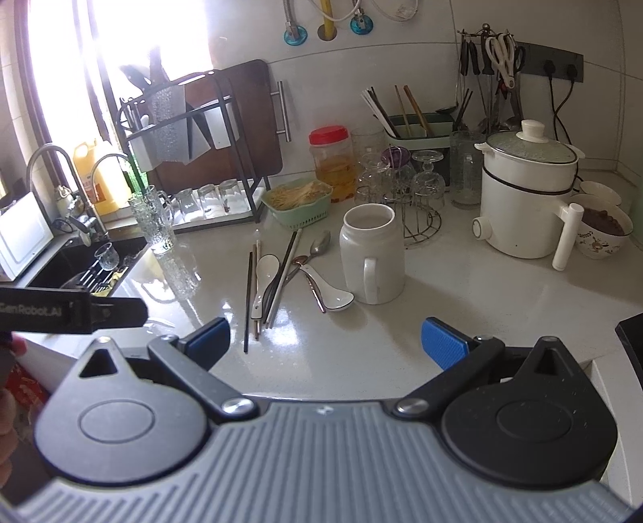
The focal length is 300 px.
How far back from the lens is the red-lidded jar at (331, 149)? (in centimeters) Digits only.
65.3

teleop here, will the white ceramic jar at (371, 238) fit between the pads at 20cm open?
yes

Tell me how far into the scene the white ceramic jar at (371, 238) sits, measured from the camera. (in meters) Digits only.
0.365

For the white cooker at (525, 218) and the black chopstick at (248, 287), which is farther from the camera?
black chopstick

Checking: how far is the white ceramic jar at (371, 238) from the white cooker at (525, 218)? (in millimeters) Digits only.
258

